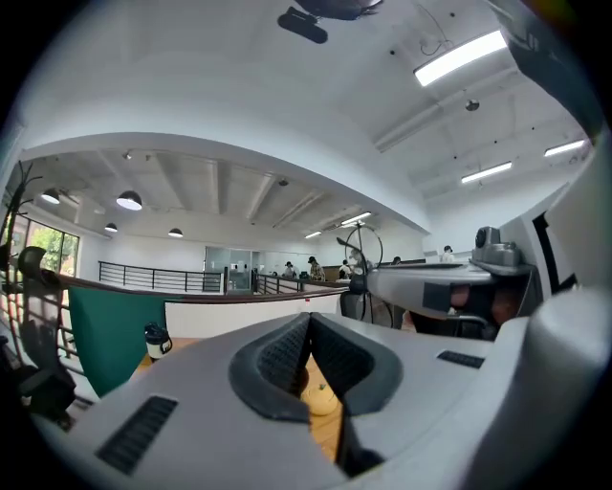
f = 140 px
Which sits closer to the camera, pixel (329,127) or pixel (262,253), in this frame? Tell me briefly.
Pixel (329,127) is nearer the lens.
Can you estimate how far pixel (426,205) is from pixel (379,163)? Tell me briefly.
Close to 2.67 m.
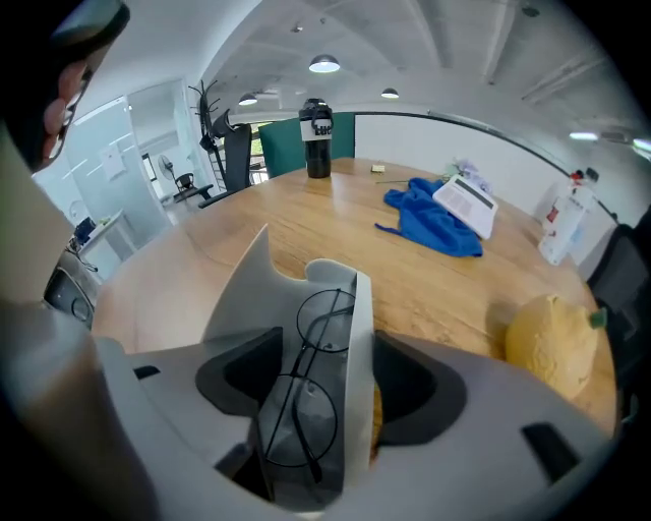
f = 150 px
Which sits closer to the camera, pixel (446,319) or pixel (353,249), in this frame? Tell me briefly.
Pixel (446,319) is nearer the lens.
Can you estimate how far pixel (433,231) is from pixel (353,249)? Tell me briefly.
Close to 0.13 m.
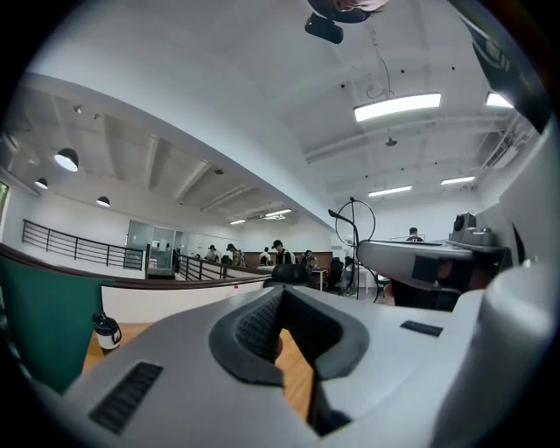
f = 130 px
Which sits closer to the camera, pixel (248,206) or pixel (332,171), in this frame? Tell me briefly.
Pixel (332,171) is nearer the lens.
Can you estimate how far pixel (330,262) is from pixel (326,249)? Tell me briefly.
Close to 0.48 m.
